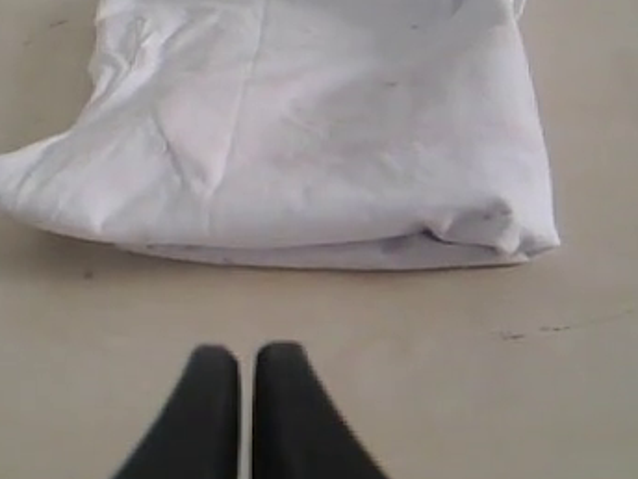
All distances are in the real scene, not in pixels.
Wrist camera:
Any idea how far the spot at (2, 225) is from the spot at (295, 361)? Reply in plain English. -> Roughly 34.0 centimetres in a straight line.
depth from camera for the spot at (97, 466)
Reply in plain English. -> That's 31.9 centimetres.
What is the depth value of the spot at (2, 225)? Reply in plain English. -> Maybe 41.6 centimetres.
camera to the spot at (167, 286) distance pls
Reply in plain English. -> 38.1 centimetres.
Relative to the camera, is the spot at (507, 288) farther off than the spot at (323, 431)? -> Yes.
